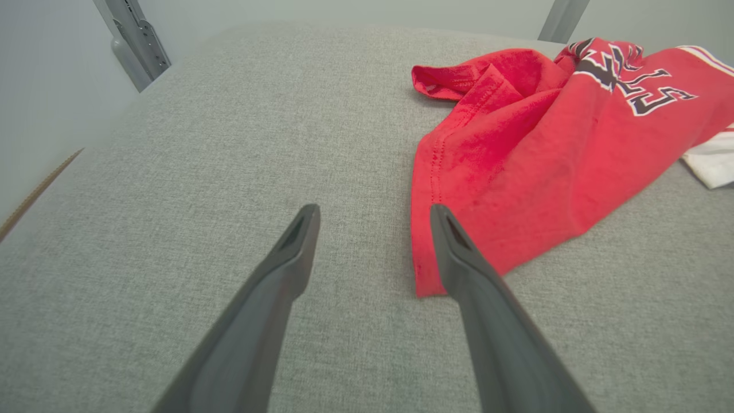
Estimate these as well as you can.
Check which of the spot at pixel (440,102) and the spot at pixel (587,315) is farther from the camera.
=> The more distant is the spot at pixel (440,102).
Tell me how far into the scene the spot at pixel (74,392) sits, measured from the camera. In metres, please.
=> The spot at pixel (74,392) sits about 0.129 meters away.
Where along the depth axis is the spot at pixel (63,351), counting from the camera? In metres, please.
=> It's about 0.137 meters away.
How far does the camera sit from the spot at pixel (214,250)? In metres, please.
=> 0.166 meters.
Could you work out the distance between the spot at pixel (376,392) and the spot at pixel (587,315)? In metres, please.
=> Estimated: 0.121 meters.
